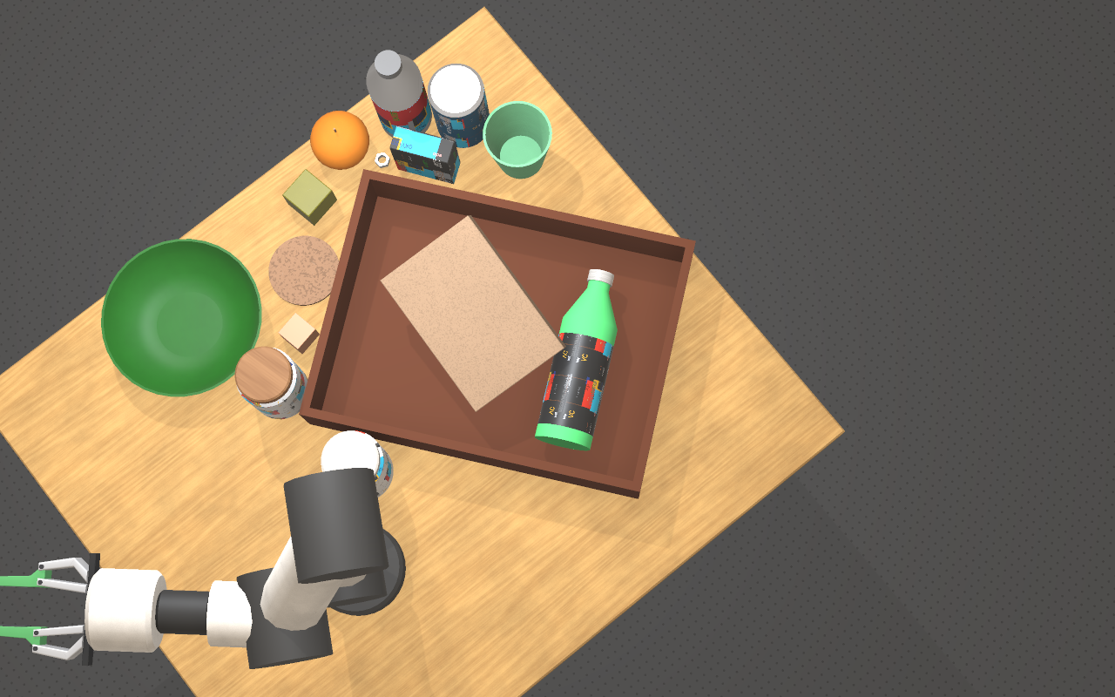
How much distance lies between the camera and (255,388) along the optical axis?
189.7 cm

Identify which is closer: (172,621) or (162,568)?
(172,621)

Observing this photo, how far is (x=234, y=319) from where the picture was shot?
2.026 meters

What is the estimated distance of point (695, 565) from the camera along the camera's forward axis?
8.691ft

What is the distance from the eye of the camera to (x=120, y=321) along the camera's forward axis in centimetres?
201.1

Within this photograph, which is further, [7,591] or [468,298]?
[7,591]

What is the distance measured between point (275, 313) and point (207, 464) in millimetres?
198

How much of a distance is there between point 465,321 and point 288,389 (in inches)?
8.44

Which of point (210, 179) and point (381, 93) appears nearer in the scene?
point (381, 93)

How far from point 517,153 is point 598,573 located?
1.701 feet

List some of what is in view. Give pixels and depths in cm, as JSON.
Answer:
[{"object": "cup", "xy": [517, 138], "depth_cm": 206.4}, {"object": "bottle", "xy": [398, 93], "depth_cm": 193.3}]

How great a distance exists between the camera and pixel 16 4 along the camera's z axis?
9.396 ft

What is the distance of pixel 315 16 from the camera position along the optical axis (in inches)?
112.03

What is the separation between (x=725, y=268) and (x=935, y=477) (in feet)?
1.548

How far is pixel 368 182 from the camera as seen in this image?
6.508ft

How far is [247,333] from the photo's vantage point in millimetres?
2007

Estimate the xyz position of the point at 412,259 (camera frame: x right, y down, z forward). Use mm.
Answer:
(-166, -102, 1933)

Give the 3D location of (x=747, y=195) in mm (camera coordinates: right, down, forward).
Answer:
(312, -251, 2765)
